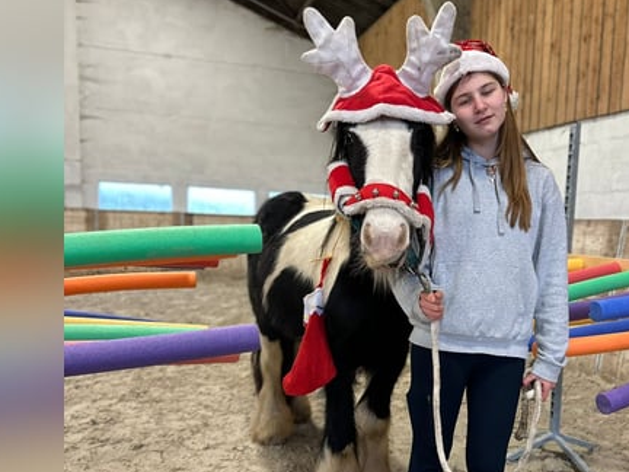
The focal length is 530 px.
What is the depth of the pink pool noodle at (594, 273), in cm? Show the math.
Opposite edges: (567, 278), (620, 265)
Physical size ≈ 24.8 cm
Size in pixels = sqrt((620 - 567)^2 + (278 - 265)^2) = 55 px
Depth = focal length * physical size / size in pixels = 530 * 24.8 / 55 = 239.0 cm
